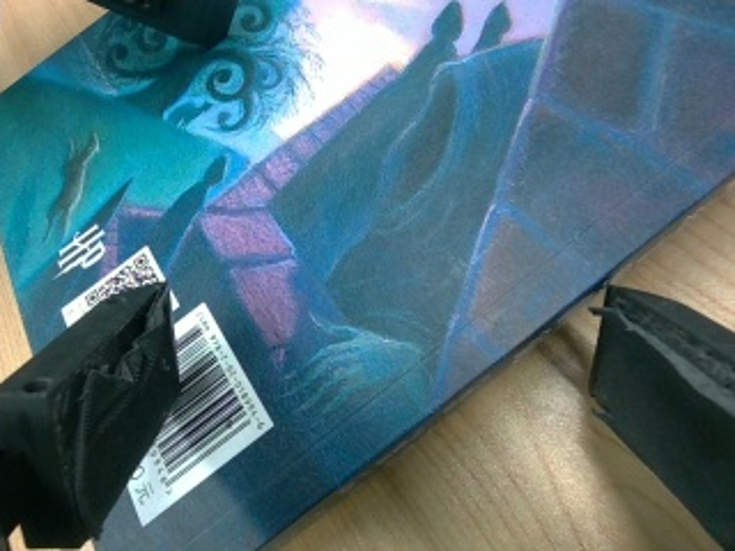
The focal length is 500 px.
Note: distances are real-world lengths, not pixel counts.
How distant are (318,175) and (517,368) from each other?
0.063 meters

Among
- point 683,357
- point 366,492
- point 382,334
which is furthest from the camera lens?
point 366,492

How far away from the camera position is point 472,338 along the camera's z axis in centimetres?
8.9

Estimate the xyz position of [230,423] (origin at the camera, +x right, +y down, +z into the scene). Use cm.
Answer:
(-2.6, 2.8, 9.4)

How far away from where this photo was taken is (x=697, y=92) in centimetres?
9.3

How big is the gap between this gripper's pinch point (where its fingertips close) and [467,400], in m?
0.029

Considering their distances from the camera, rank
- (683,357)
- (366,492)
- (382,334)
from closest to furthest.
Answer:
(683,357)
(382,334)
(366,492)

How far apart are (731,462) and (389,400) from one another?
0.048 m

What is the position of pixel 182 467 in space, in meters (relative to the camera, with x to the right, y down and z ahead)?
(-0.035, 0.036, 0.092)

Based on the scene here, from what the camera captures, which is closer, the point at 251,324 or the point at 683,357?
the point at 683,357

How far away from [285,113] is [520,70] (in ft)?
0.179

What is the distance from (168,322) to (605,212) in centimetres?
8.0

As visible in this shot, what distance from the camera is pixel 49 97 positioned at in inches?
6.60

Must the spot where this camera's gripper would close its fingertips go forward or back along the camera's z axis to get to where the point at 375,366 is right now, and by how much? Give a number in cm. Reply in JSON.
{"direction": "back", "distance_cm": 2.2}

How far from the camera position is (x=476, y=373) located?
0.087m

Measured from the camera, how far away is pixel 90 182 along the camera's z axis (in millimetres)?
145

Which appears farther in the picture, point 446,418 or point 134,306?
point 446,418

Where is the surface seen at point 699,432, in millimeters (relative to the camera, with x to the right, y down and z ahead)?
(44, 21, 68)

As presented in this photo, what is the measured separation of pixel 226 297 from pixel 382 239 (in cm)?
3.5

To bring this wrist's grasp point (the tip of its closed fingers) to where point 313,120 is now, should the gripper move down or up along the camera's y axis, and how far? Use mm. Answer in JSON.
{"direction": "up", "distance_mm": 45}

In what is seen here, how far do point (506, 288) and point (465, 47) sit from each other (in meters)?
0.055

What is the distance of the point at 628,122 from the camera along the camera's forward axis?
0.308ft

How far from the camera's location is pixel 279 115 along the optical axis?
0.402 feet

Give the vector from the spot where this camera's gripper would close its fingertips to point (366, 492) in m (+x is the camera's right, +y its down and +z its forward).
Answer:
(-0.003, 0.042, 0.002)

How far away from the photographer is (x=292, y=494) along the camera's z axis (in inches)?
3.43

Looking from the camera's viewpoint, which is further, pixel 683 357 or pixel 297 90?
pixel 297 90

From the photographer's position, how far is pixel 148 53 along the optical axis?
15.8 cm
